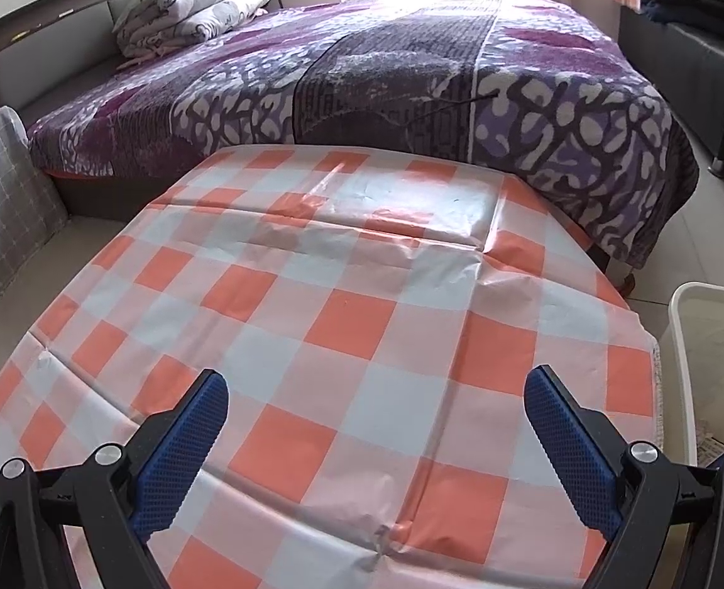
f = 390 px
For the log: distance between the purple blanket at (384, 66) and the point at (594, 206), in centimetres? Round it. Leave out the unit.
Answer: 35
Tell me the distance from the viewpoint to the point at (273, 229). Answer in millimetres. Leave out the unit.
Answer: 377
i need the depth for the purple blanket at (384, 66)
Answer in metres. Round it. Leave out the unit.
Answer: 0.48
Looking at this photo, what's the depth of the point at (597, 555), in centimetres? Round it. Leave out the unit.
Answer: 15
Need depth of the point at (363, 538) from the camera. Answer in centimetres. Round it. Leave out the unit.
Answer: 19
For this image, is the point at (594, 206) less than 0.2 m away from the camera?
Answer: No
